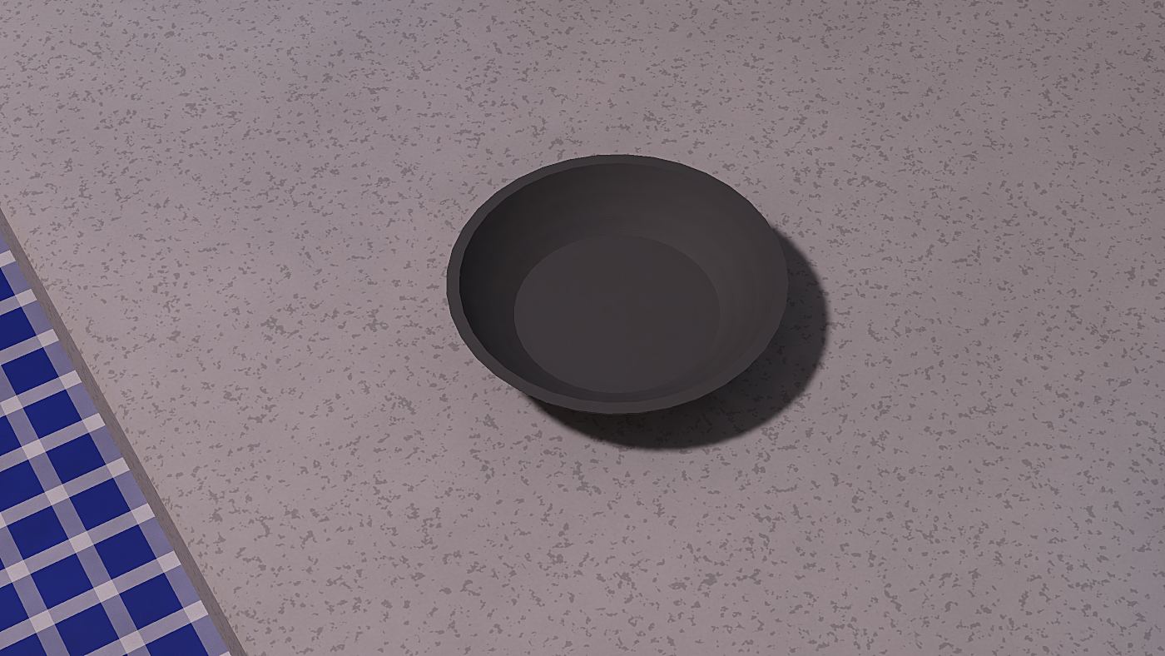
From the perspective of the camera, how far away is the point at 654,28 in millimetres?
544

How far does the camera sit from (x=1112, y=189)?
50.4cm

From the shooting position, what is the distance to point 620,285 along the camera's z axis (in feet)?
1.579

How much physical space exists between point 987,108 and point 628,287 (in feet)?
0.370

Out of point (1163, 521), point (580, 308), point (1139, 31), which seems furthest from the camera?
point (1139, 31)

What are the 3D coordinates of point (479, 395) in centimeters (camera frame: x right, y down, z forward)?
(-2.4, 1.6, 46.6)

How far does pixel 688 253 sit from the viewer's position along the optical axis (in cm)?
48.7

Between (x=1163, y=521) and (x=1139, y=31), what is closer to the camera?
(x=1163, y=521)

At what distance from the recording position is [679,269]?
0.484 meters

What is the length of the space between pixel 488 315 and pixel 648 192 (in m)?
0.053

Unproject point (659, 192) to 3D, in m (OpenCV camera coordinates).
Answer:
(0.019, -0.033, 0.490)

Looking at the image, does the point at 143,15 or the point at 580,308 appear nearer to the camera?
the point at 580,308

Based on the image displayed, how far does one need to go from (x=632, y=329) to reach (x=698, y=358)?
0.017 metres

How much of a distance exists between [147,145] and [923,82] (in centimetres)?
20.2

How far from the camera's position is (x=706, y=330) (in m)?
0.472

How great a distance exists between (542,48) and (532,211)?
0.230ft

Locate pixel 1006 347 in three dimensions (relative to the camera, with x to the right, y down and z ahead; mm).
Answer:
(99, 5, 473)

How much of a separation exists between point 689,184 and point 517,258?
1.78 inches

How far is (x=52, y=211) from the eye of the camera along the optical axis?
505mm

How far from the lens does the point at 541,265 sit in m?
0.486

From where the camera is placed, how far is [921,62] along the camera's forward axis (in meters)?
0.534

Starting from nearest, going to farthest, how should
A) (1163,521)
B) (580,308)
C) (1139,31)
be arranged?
(1163,521)
(580,308)
(1139,31)

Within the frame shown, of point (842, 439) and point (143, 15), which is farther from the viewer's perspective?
point (143, 15)
